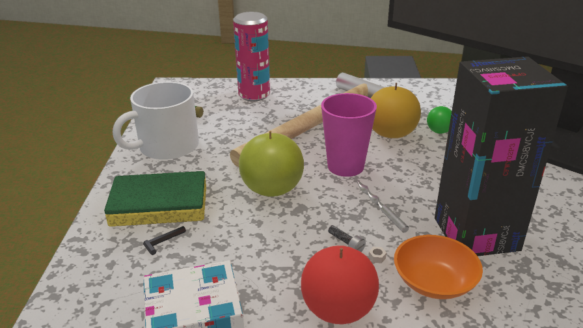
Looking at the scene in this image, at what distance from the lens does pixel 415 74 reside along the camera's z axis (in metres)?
2.249

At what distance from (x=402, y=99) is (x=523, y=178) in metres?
0.253

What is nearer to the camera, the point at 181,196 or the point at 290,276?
the point at 290,276

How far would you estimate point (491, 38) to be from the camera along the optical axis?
2.645 feet

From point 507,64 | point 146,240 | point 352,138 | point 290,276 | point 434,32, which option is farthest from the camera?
point 434,32

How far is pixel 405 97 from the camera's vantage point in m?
0.766

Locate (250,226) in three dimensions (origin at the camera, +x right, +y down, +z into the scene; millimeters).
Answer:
(-47, 72, 641)

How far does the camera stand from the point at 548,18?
743mm

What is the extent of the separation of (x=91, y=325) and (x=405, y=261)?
1.028 feet

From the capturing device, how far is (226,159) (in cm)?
76.4

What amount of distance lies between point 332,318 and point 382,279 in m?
0.096

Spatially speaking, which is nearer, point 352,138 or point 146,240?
point 146,240

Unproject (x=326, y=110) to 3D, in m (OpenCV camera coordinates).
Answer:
(0.043, -0.066, 0.684)

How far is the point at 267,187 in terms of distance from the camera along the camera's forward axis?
654mm

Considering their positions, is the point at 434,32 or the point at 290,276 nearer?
the point at 290,276

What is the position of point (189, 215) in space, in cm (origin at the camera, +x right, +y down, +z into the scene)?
(-11.8, 5.9, 64.3)

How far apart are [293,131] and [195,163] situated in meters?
0.145

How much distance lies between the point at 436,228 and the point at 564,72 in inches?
12.63

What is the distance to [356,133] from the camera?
68.2 centimetres

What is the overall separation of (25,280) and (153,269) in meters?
1.518

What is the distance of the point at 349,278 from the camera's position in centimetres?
48.4

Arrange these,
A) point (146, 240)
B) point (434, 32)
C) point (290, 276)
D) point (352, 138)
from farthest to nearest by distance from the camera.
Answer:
point (434, 32), point (352, 138), point (146, 240), point (290, 276)

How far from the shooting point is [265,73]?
2.923 feet
